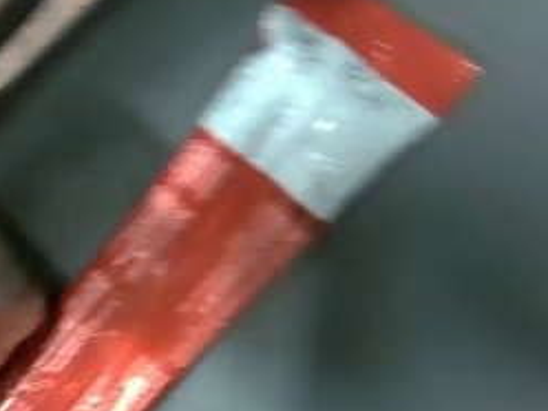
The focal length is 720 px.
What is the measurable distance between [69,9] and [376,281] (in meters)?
0.073

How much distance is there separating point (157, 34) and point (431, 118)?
50mm

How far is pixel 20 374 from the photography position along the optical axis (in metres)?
0.136

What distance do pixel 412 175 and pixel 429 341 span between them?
0.102 feet

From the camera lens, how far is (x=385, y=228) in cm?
13.7

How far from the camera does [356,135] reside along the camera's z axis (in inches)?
5.10

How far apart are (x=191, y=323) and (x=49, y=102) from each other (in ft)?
0.164

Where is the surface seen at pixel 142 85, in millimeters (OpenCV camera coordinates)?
(-25, -22, 134)

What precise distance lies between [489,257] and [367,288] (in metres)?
0.021

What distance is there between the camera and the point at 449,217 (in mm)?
136

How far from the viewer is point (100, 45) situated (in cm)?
13.2

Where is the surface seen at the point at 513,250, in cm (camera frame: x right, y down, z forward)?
(4.1, 0.8, 13.6)

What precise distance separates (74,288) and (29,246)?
0.013 meters

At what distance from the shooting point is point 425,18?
13.1 cm

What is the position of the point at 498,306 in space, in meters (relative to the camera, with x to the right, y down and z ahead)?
(0.039, 0.018, 0.137)

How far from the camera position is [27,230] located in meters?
0.139

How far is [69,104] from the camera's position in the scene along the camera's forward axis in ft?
0.439

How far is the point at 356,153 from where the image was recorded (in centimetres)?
13.0
